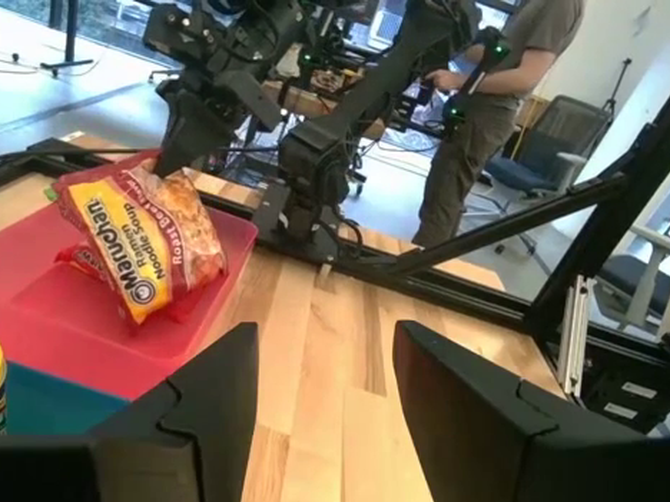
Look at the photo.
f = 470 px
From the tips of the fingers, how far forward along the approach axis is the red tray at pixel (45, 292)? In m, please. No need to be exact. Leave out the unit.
0.29
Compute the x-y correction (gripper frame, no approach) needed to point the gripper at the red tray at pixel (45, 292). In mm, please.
239 left; 117 down
